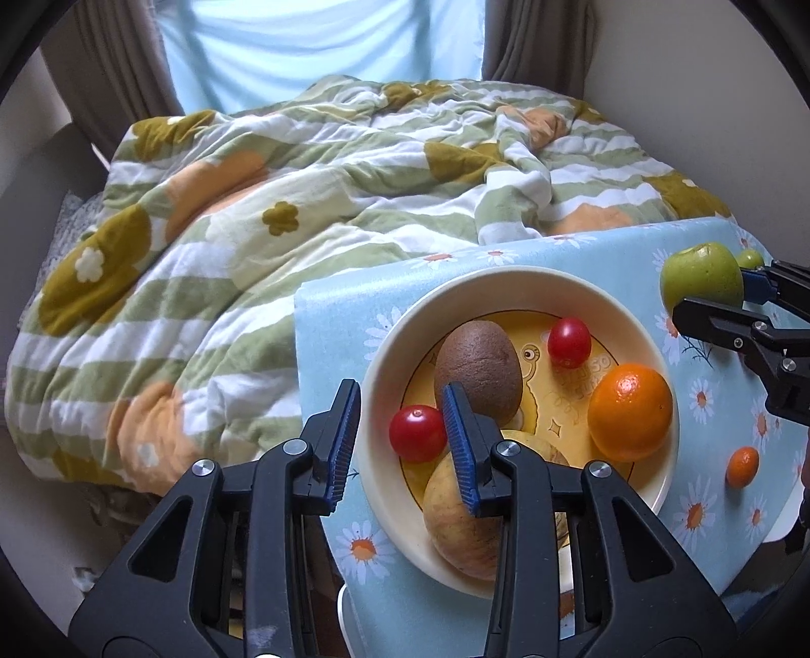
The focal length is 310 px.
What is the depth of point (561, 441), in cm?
16.2
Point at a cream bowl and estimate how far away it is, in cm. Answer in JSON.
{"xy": [474, 295], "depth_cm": 19.7}
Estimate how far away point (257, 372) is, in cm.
35.4
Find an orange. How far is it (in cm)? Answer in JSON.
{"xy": [631, 403], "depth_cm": 12.6}
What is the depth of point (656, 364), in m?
0.154
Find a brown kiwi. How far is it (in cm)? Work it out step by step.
Position in the image: (476, 357)
Edge pixels: (437, 357), (522, 381)
Size in the image = sqrt((522 - 437)^2 + (381 - 357)^2) = 88 px
Physical size ≈ 4.8 cm
Depth = focal length * physical size / size in the image = 310 * 4.8 / 88 = 16.9 cm
